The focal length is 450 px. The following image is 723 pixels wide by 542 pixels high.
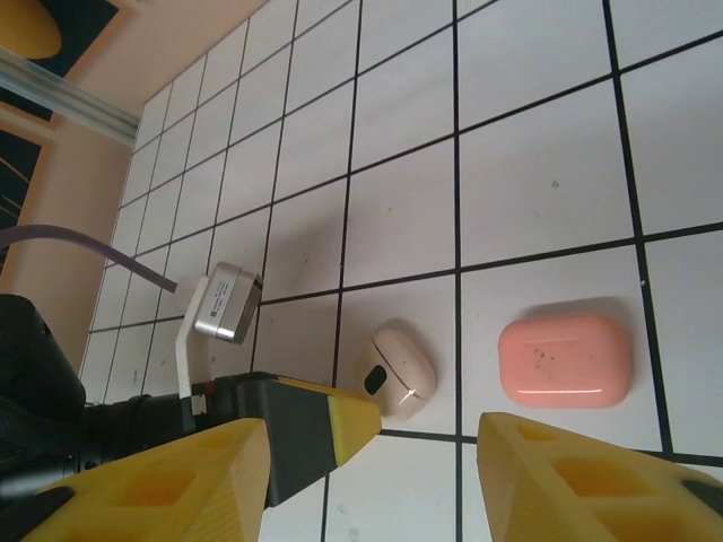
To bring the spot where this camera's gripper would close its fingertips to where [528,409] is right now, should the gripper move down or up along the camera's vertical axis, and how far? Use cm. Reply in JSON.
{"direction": "down", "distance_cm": 3.5}

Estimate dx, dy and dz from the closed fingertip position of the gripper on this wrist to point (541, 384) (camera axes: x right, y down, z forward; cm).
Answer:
(8.4, 1.7, 11.8)

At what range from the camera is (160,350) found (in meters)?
0.503

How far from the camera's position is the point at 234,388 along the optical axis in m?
0.215

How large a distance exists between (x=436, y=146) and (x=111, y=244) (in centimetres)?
59.3

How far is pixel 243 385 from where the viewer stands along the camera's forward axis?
0.215 meters

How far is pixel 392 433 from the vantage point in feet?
0.919

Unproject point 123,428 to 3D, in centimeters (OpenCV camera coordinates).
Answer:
(-11.9, 7.6, 22.1)

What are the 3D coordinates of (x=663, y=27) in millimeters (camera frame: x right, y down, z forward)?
(163, -133, 238)

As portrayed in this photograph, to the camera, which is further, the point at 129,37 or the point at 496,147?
the point at 129,37

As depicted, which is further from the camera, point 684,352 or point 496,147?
point 496,147

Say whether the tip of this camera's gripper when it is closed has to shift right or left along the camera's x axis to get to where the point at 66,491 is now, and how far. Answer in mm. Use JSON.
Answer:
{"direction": "left", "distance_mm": 44}

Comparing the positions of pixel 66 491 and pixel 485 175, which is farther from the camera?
pixel 485 175

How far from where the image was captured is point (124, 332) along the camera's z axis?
1.896ft

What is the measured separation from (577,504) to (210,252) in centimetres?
47.4

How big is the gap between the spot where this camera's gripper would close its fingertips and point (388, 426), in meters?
0.200

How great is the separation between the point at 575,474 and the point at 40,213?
2.760ft

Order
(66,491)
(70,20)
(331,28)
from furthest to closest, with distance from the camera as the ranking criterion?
(70,20) > (331,28) > (66,491)

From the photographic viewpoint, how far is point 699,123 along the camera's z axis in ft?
0.704

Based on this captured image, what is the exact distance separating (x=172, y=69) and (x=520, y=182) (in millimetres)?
631

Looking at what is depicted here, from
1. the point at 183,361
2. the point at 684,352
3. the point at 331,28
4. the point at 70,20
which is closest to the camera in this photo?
the point at 684,352

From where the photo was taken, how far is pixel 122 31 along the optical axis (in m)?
0.622

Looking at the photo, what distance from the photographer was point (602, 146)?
242mm

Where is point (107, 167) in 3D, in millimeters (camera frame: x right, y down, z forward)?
(-451, -192, 788)

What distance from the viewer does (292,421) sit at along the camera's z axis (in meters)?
0.217

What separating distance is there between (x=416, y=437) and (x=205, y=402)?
126 millimetres

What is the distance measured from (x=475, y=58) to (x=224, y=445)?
321 mm
